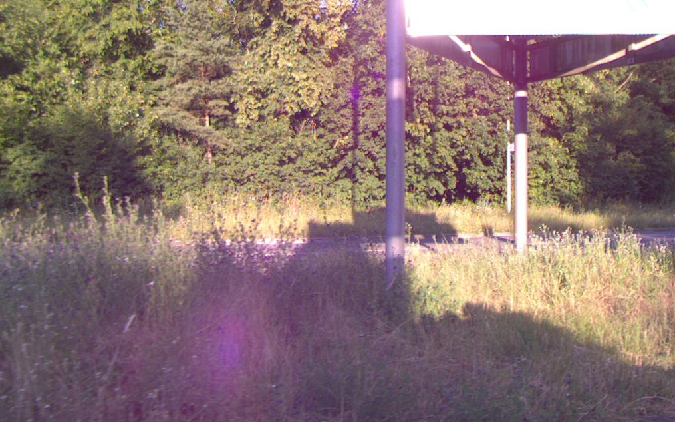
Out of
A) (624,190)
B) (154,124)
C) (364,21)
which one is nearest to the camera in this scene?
(364,21)

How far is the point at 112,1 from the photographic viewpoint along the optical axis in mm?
31680

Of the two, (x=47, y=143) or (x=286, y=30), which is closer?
(x=47, y=143)

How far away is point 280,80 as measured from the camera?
27037mm

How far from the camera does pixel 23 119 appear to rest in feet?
79.9

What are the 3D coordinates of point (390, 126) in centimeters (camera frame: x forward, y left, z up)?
(535, -43, 67)

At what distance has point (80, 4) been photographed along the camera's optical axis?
30914mm

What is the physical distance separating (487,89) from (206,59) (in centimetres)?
1190

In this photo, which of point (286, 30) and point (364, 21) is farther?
point (286, 30)

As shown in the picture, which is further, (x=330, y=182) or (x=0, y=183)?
(x=330, y=182)

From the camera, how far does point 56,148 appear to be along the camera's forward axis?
78.8 ft

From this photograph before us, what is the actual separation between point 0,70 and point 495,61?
978 inches

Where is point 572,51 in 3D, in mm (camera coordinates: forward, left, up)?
(7289, -2654, 1726)

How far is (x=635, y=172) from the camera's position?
33.1 metres

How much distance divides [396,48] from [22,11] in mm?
26245

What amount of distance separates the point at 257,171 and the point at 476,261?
2013 cm

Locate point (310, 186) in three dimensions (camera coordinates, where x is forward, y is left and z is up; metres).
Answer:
(27.09, 1.10, 1.01)

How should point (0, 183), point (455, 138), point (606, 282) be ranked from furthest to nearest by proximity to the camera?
point (455, 138)
point (0, 183)
point (606, 282)

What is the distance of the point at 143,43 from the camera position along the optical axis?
3284 centimetres

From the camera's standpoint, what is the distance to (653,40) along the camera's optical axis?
20.8 feet

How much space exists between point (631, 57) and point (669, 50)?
43cm

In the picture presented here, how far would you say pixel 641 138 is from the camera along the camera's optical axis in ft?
108

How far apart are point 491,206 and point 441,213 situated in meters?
6.09
